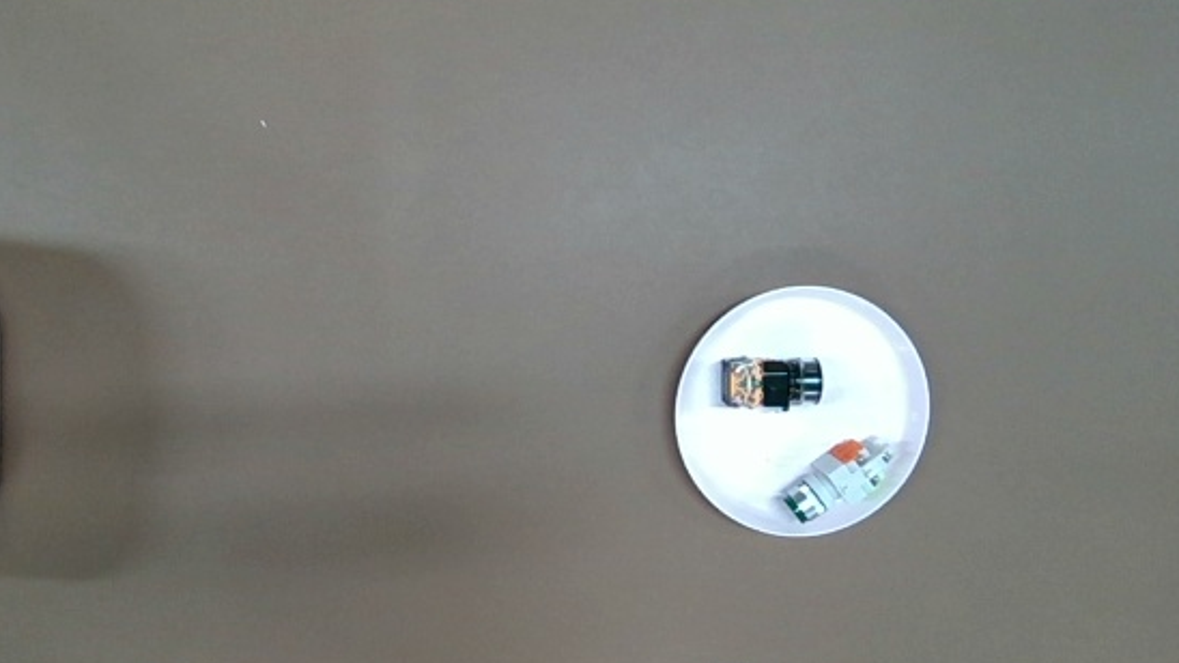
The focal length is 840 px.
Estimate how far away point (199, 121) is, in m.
0.60
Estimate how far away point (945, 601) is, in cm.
63.8
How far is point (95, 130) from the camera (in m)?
0.60
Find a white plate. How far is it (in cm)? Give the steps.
Position in the image: (743, 455)
Edge pixels: (676, 411), (928, 411)
Apparent size = 928 − 676 = 252 px
True size ≈ 18.5 cm
Depth = focal length × true size / apparent size = 840 × 18.5 / 252 = 61.7 cm
